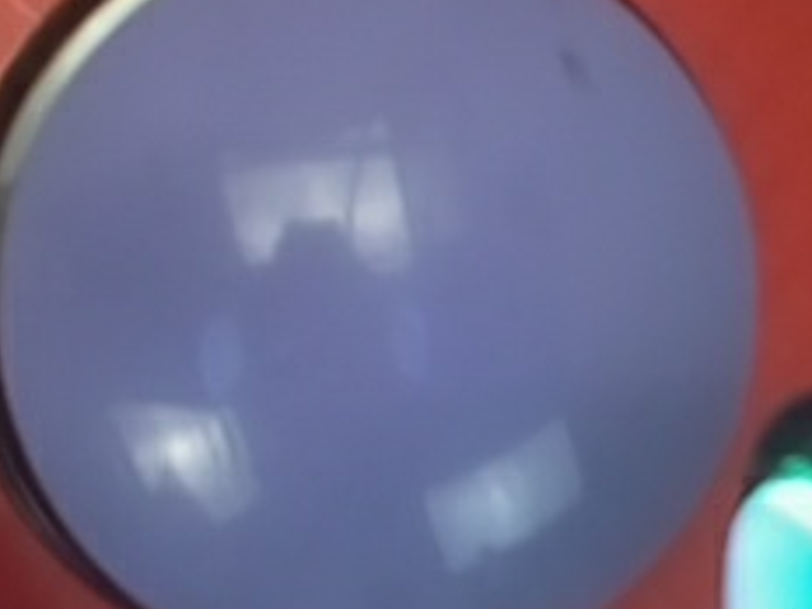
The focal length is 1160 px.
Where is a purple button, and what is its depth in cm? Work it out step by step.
Position in the image: (351, 253)
Edges: (78, 11), (640, 573)
Apparent size = √((640 - 78)² + (573 - 11)²) = 795 px
True size ≈ 7.6 cm
Depth = focal length · true size / apparent size = 1160 · 7.6 / 795 = 11.1 cm
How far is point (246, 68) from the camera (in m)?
0.103
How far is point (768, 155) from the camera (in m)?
0.145
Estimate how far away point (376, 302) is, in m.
0.103
